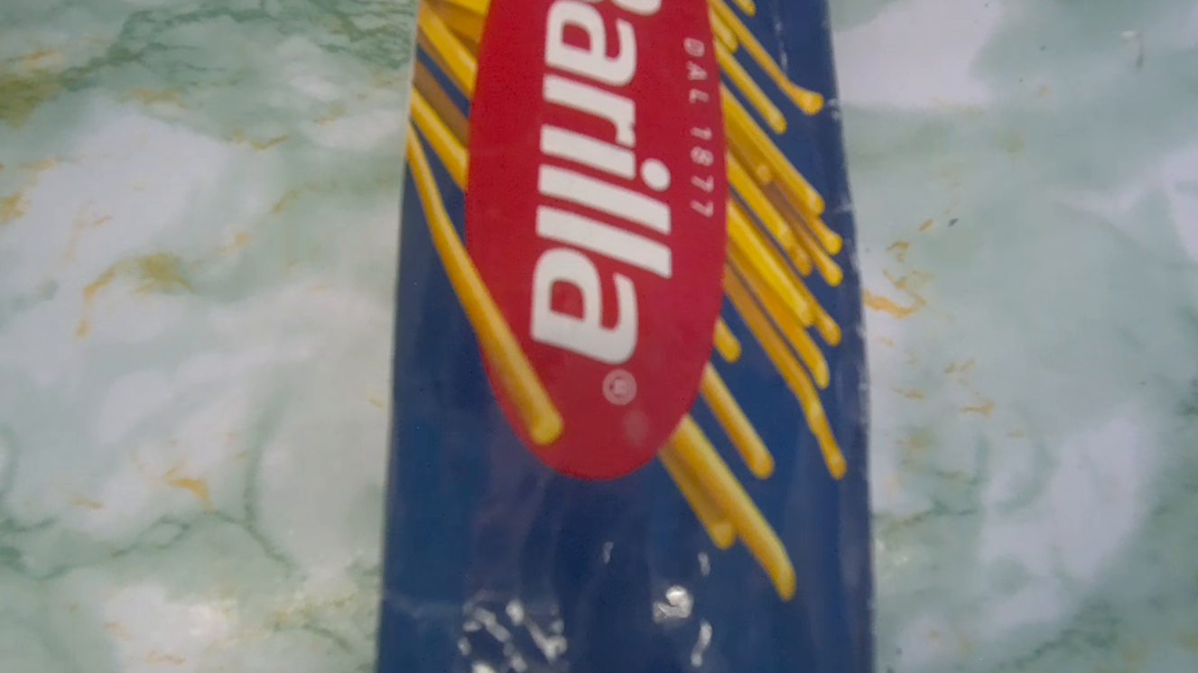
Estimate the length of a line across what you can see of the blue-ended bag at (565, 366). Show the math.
True size ≈ 5.8 cm
Edges: (394, 366), (863, 366)
Size in the image = 863 - 394 = 469 px
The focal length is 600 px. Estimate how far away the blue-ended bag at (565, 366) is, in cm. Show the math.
Depth = focal length × true size / size in the image = 600 × 5.8 / 469 = 7.4 cm
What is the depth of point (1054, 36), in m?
0.128
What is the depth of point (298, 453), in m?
0.111
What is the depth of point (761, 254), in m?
0.078
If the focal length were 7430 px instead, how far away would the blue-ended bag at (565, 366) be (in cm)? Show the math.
Depth = focal length × true size / size in the image = 7430 × 5.8 / 469 = 91.9 cm
